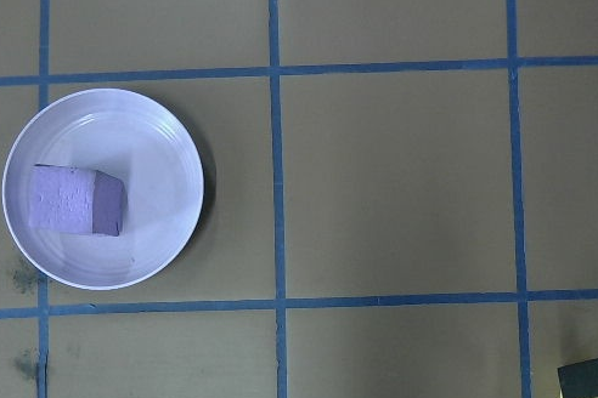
Select the object that is smaller in real life: the purple block at (73,200) or the plate at (113,131).
[a] the purple block
[b] the plate
a
Which way, up or down in the image, would the purple block at (73,200) have to slide to end up at the plate at (113,131)?
[a] up
[b] down
a
Tell me: right or left, which way does the plate at (113,131) have to move to be centred across the width of the photo?
[a] right
[b] left
a
